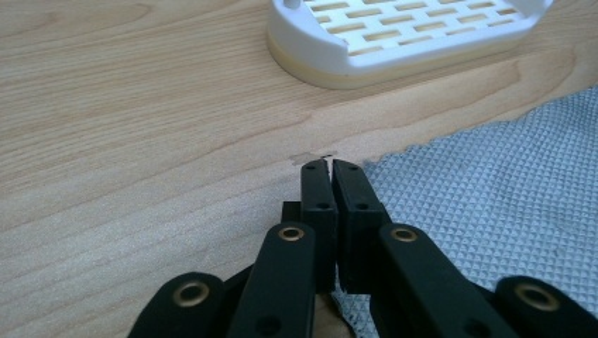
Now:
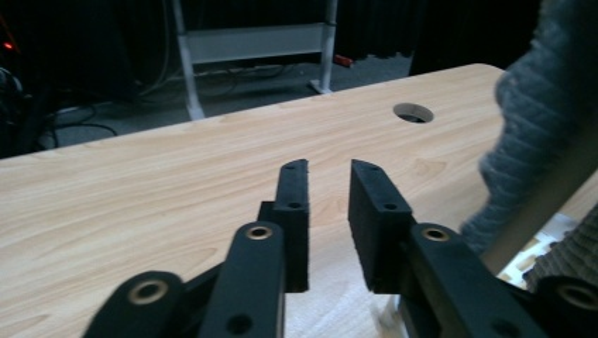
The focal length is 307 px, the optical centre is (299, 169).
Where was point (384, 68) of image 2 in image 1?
out of view
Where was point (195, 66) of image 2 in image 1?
out of view
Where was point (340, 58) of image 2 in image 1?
out of view
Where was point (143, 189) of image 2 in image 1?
out of view
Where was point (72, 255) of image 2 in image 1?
out of view
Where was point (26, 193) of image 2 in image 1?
out of view
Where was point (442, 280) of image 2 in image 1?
on the gripper
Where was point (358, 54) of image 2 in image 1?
out of view
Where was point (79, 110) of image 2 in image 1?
out of view
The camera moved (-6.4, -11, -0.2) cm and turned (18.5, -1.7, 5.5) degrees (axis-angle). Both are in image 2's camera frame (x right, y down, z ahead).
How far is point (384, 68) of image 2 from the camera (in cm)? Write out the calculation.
In image 1: out of view, so can't triangulate
Estimated depth: about 219.5 cm
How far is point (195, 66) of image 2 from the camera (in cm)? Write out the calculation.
In image 1: out of view, so can't triangulate
Estimated depth: about 183.5 cm
